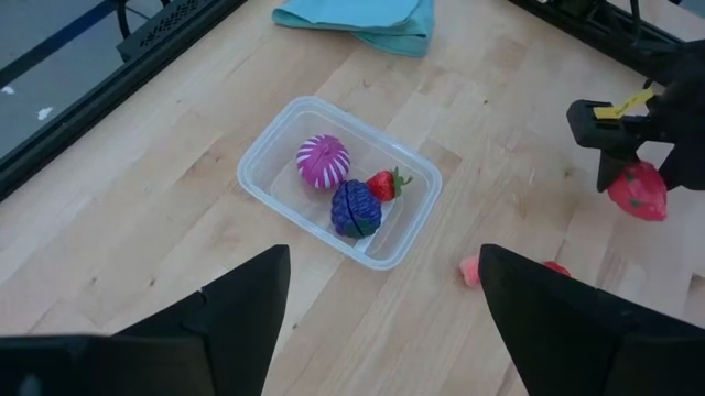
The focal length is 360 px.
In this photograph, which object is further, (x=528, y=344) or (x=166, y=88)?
(x=166, y=88)

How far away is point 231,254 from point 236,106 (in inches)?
6.84

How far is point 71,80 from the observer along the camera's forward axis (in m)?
1.384

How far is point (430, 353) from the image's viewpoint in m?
0.335

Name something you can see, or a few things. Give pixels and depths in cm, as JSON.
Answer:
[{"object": "pink striped ball", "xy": [322, 161], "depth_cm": 34.8}, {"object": "small strawberry", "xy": [384, 186], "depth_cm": 36.1}, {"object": "purple berry", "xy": [355, 207], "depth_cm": 33.4}]

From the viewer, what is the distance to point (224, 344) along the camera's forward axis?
64 millimetres

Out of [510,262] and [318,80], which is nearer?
[510,262]

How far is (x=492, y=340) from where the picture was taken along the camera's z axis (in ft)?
1.133

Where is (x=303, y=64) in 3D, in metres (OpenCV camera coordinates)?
(-0.065, -0.170, 0.442)

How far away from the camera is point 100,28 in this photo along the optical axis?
1490mm

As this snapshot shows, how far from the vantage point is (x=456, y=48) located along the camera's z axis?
1.579ft

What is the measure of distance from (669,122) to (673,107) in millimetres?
13

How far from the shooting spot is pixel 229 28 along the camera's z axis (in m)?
0.449

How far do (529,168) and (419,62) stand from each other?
0.194m

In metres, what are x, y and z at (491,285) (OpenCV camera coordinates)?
(0.038, 0.023, 0.098)

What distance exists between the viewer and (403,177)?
1.214 feet

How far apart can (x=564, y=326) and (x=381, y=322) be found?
286 mm

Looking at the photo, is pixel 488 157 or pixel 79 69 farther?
pixel 79 69
